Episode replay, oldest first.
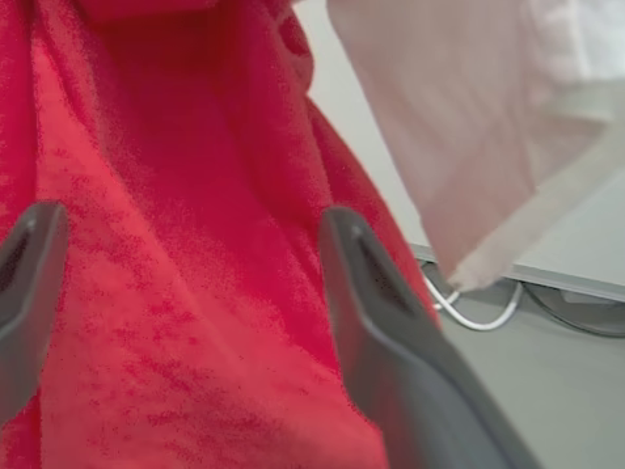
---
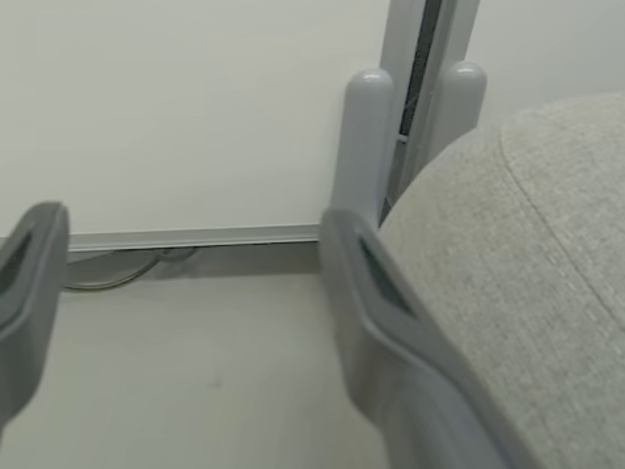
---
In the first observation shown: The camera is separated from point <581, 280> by seventy-three centimetres.
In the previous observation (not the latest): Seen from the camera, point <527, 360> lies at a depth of seventy-four centimetres.
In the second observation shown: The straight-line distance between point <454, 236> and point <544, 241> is four centimetres.
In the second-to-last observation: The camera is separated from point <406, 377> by eight centimetres.
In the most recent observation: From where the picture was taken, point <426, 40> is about fifty-five centimetres away.
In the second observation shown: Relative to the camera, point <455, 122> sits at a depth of sixty centimetres.
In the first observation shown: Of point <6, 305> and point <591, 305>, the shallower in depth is point <6, 305>.
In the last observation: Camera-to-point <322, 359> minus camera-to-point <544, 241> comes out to thirty-eight centimetres.
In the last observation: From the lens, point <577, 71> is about sixty centimetres away.
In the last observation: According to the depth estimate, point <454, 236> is twenty-six centimetres from the camera.
